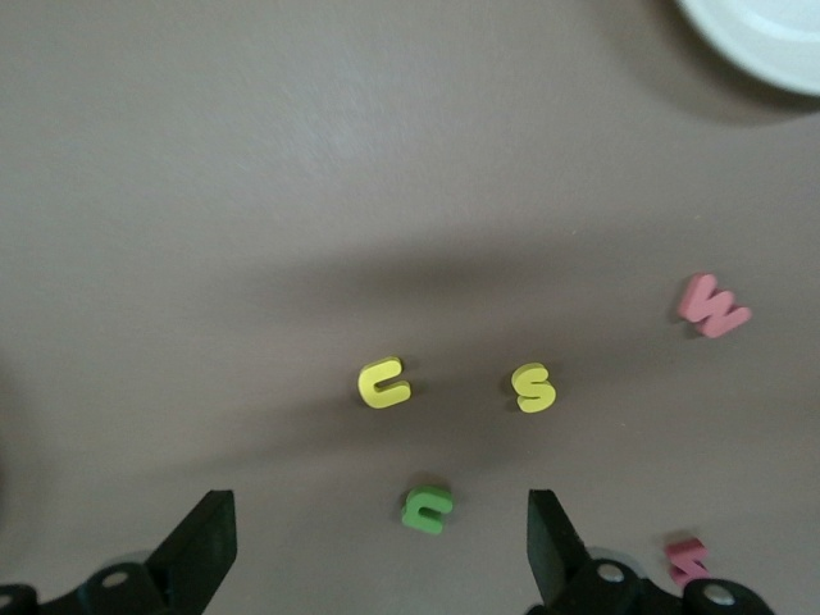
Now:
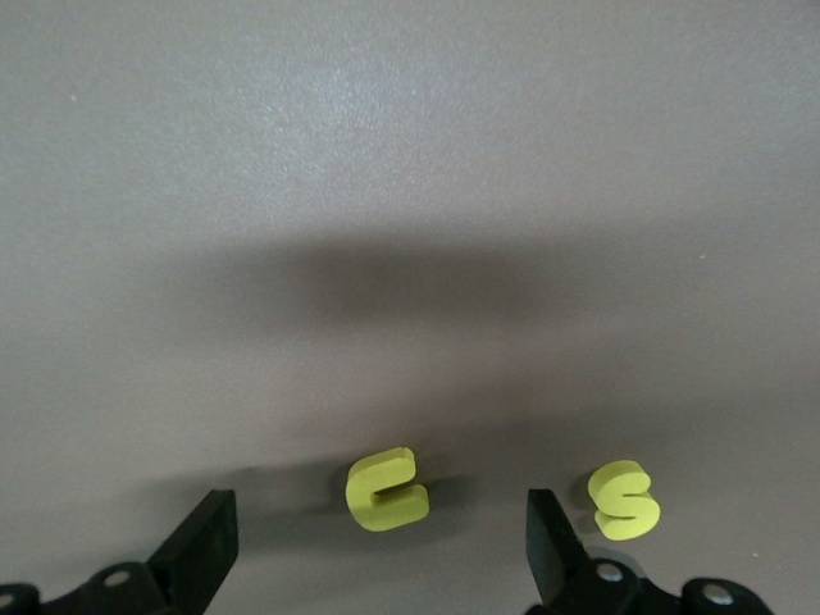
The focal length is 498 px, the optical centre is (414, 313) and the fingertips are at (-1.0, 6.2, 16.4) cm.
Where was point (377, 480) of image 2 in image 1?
[377, 375]
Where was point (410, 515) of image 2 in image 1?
[399, 398]
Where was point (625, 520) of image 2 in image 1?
[533, 399]
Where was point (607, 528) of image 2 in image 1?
[523, 405]
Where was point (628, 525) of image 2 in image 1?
[535, 403]
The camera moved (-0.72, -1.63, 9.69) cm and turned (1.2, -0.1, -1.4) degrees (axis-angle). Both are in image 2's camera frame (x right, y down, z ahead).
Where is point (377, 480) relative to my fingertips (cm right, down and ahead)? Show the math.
Same point in image 1: (377, 375)
Lens distortion: small
Corrected for the turn = (377, 375) rotated by (-1.2, 0.1, 1.4) degrees = (376, 385)
Disparity in y = 385 - 480 = -95 px
Pixels from centre = 385 - 313 = 72 px
Depth = (focal length · move down - pixels from centre · move ahead) / disparity = (498 · (-1.63) - 72 · 9.69) / (-95) = (-811.74 - 697.68) / (-95) = -1509.42 / (-95) = 15.9 cm
Right of the camera = (x - centre x) · depth / focal length = (377 - 414) · 15.9 / 498 = -1.2 cm
Down from the camera = (y - centre y) · depth / focal length = (480 - 313) · 15.9 / 498 = 5.3 cm
From the fingertips = (right, down, depth) - fingertips = (-1.2, 5.3, 15.9) - (-1.0, 6.2, 16.4) = (-0.2, -0.9, -0.5) cm
Between the fingers? yes
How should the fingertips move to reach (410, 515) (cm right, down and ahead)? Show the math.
Same point in image 1: (399, 398)
Lens distortion: small
Corrected for the turn = (399, 398) rotated by (-1.2, 0.1, 1.4) degrees = (398, 408)
Disparity in y = 408 - 515 = -107 px
Pixels from centre = 408 - 313 = 95 px
Depth = (focal length · move down - pixels from centre · move ahead) / disparity = (498 · (-1.63) - 95 · 9.69) / (-107) = (-811.74 - 920.55) / (-107) = -1732.29 / (-107) = 16.2 cm
Right of the camera = (x - centre x) · depth / focal length = (410 - 414) · 16.2 / 498 = -0.1 cm
Down from the camera = (y - centre y) · depth / focal length = (515 - 313) · 16.2 / 498 = 6.6 cm
From the fingertips = (right, down, depth) - fingertips = (-0.1, 6.6, 16.2) - (-1.0, 6.2, 16.4) = (0.9, 0.4, -0.2) cm
Between the fingers? yes
